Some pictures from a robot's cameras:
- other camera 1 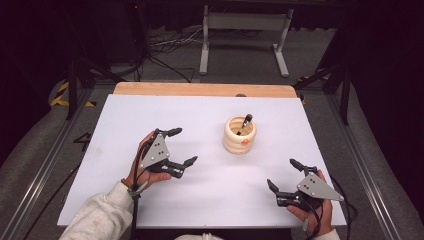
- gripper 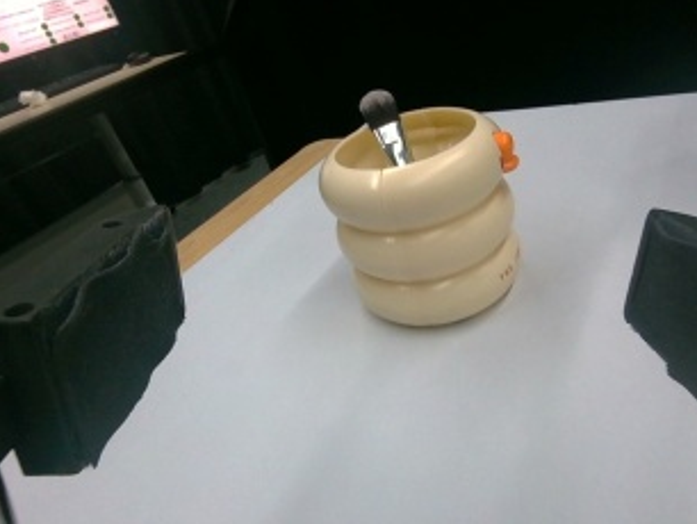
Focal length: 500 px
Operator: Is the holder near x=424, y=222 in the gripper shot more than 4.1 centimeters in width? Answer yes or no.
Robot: Yes
